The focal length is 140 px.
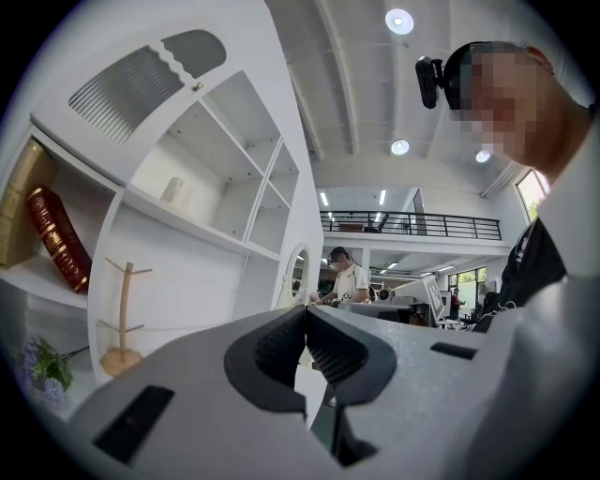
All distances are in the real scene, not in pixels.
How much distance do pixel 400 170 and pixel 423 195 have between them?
1243mm

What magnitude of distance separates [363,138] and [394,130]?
42.70 inches

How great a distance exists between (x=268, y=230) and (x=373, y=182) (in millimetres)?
5087

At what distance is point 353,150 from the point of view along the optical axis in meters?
4.57

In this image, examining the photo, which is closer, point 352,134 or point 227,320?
point 227,320

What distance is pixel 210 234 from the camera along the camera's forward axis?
0.43 metres

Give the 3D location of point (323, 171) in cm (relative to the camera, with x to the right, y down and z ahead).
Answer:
(87.8, -265.1, 516.6)

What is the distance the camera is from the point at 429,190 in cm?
403.5

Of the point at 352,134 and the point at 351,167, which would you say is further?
the point at 351,167

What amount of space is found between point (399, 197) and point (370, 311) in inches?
270.94

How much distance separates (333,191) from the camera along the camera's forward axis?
582.0cm

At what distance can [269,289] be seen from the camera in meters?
0.73

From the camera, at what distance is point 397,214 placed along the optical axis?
412.3 cm

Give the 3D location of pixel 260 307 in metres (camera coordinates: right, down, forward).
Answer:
(-0.225, 0.378, 0.712)

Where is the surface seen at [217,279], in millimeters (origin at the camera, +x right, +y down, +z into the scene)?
(-425, 209, 647)

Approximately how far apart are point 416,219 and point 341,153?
3.63 m

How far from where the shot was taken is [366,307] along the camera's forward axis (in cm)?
14.1

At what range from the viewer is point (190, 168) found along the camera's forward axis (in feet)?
1.55

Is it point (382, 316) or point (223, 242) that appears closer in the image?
point (382, 316)

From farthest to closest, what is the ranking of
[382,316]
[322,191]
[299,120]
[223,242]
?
1. [322,191]
2. [299,120]
3. [223,242]
4. [382,316]

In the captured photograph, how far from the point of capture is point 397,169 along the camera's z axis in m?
4.32

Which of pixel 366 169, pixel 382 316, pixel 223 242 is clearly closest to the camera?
pixel 382 316

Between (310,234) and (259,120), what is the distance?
155.5 centimetres
